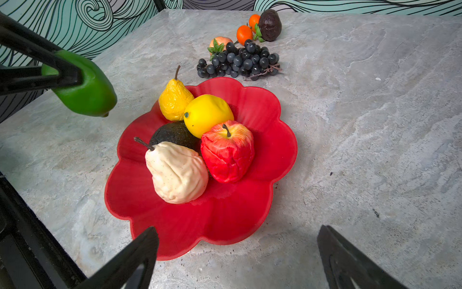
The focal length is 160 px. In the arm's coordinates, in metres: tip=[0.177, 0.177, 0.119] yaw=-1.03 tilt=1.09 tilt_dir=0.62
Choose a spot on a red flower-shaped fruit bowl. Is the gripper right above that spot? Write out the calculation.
Red flower-shaped fruit bowl: at (227, 214)
Spot straight below the gripper: (250, 250)
Gap right in the image ~ -0.025 m
Gap up in the image ~ 0.034 m
Image right, in the arm's axes = (cos(yaw), sin(yaw)) = (cos(-1.03), sin(-1.03)) = (0.515, -0.857)
Image up, in the arm's axes = (-sin(yaw), cos(yaw)) = (0.857, 0.515)
Move = gap right * image right + gap up * image up = -0.025 * (0.515, -0.857) + 0.034 * (0.857, 0.515) = (0.016, 0.039) m
Goal = tip + move = (0.177, 0.177) + (0.016, 0.039) = (0.193, 0.216) m
Distance to move = sqrt(0.016**2 + 0.039**2) = 0.042 m
Lined up (within 0.02 m)? 0.042 >= 0.02, so no
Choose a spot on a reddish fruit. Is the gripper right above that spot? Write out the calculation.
Reddish fruit: at (227, 146)
Spot straight below the gripper: (250, 250)
Gap right in the image ~ -0.016 m
Gap up in the image ~ 0.089 m
Image right, in the arm's axes = (cos(yaw), sin(yaw)) = (cos(-1.03), sin(-1.03)) = (0.515, -0.857)
Image up, in the arm's axes = (-sin(yaw), cos(yaw)) = (0.857, 0.515)
Move = gap right * image right + gap up * image up = -0.016 * (0.515, -0.857) + 0.089 * (0.857, 0.515) = (0.068, 0.060) m
Goal = tip + move = (0.177, 0.177) + (0.068, 0.060) = (0.245, 0.237) m
Distance to move = sqrt(0.068**2 + 0.060**2) = 0.091 m
Lined up (within 0.02 m)? 0.091 >= 0.02, so no
